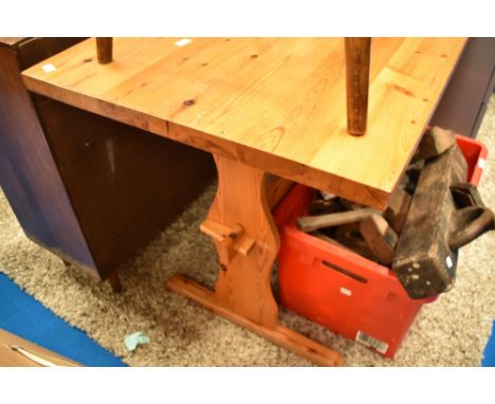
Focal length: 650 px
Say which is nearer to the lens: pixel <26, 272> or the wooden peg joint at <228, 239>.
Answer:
the wooden peg joint at <228, 239>
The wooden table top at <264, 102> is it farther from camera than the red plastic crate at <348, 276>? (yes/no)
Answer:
no
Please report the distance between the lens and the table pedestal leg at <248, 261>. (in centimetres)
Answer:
160.4 centimetres
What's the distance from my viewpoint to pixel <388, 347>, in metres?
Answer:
1.678 metres
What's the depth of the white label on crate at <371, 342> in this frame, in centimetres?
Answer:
169.9 centimetres
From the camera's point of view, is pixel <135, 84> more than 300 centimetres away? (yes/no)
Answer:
no
